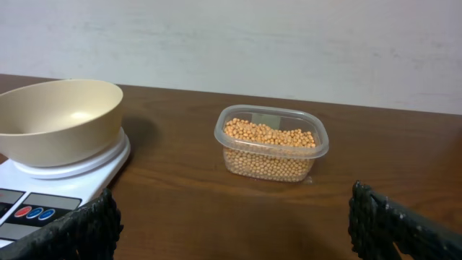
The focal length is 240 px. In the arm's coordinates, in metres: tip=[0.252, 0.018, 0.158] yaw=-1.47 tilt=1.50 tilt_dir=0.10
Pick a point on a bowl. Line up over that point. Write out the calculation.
Bowl: at (61, 114)
Where the gripper would land: below the image
Error right in the image: about -0.266 m
Error up in the image: about 0.270 m
Image right, in the arm's axes = (cos(yaw), sin(yaw)) = (cos(-1.47), sin(-1.47)) = (0.101, -0.995)
Image up, in the arm's axes = (-sin(yaw), cos(yaw)) = (0.995, 0.101)
Move = error right * image right + error up * image up = -0.266 * (0.101, -0.995) + 0.270 * (0.995, 0.101) = (0.242, 0.292) m
New position = tip + move = (0.252, 0.018) + (0.242, 0.292) = (0.494, 0.310) m
Distance to move = sqrt(0.242^2 + 0.292^2) = 0.379 m
Lined up before the move (within 0.02 m)? 0.379 >= 0.02, so no
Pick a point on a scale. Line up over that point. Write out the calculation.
Scale: at (44, 191)
Where the gripper would land: below the image
Error right in the image: about -0.219 m
Error up in the image: about 0.142 m
Image right, in the arm's axes = (cos(yaw), sin(yaw)) = (cos(-1.47), sin(-1.47)) = (0.101, -0.995)
Image up, in the arm's axes = (-sin(yaw), cos(yaw)) = (0.995, 0.101)
Move = error right * image right + error up * image up = -0.219 * (0.101, -0.995) + 0.142 * (0.995, 0.101) = (0.119, 0.232) m
New position = tip + move = (0.252, 0.018) + (0.119, 0.232) = (0.371, 0.250) m
Distance to move = sqrt(0.119^2 + 0.232^2) = 0.261 m
Lined up before the move (within 0.02 m)? 0.261 >= 0.02, so no
